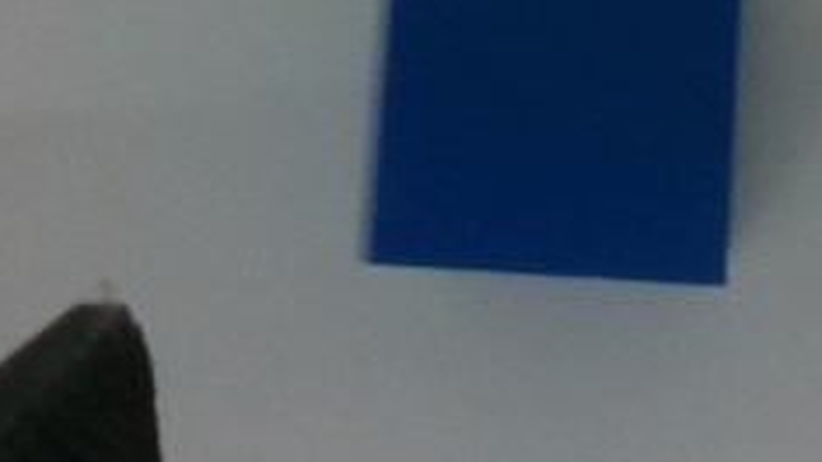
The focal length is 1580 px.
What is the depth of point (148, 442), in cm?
11.7
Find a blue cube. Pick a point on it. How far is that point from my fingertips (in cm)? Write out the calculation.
Where the fingertips would meet: pixel (620, 445), depth ≈ 11.9 cm
Blue cube: pixel (564, 22), depth ≈ 21.7 cm
Forward = object depth − fingertip depth = 21.7 − 11.9 = 9.8 cm
Right of the fingertips ≈ -0.1 cm
Down from the fingertips ≈ -3.2 cm
Straight-line distance = √(forward² + right² + down²) = √(9.8² + (-0.1)² + (-3.2)²) = 10.3 cm
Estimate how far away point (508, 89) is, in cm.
21.7
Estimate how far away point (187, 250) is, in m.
0.270
